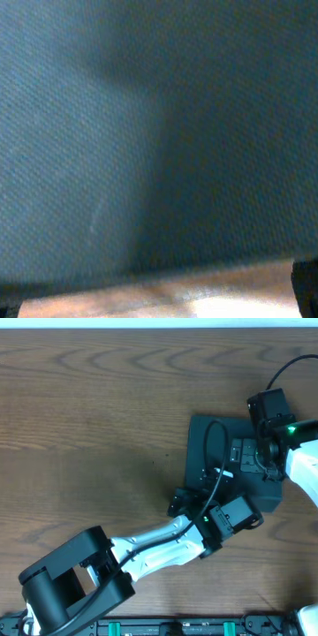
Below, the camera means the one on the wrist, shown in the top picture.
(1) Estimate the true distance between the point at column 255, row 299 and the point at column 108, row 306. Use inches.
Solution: 2.5 inches
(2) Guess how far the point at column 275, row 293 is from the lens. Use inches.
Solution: 4.6 inches
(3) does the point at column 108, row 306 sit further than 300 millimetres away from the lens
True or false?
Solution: false
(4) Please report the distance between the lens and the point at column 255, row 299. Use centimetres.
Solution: 11.8 centimetres
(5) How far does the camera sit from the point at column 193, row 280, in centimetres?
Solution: 12.2 centimetres
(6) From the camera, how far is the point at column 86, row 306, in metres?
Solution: 0.126 metres
